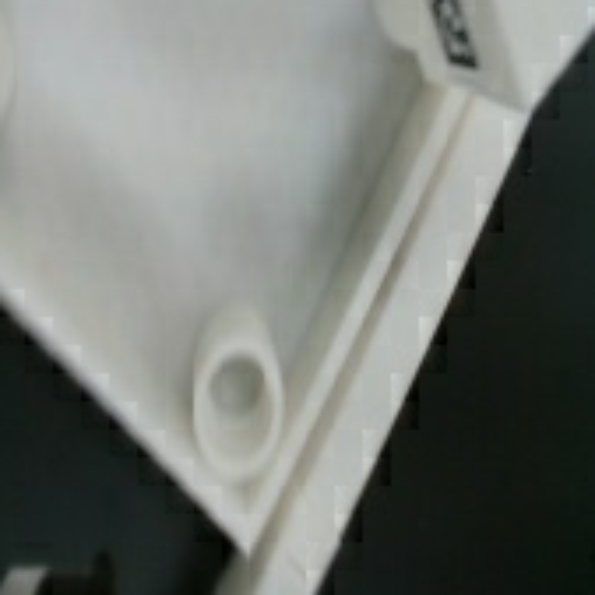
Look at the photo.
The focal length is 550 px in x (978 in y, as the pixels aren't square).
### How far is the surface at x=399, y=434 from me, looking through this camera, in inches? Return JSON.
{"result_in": 9.9}

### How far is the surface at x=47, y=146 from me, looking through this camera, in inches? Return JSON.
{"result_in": 8.0}

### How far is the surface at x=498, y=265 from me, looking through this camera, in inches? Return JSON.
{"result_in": 9.8}

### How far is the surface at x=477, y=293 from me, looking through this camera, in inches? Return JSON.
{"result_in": 9.8}

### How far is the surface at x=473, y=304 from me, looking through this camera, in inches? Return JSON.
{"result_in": 9.8}

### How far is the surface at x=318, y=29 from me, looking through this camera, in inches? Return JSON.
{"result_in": 8.5}

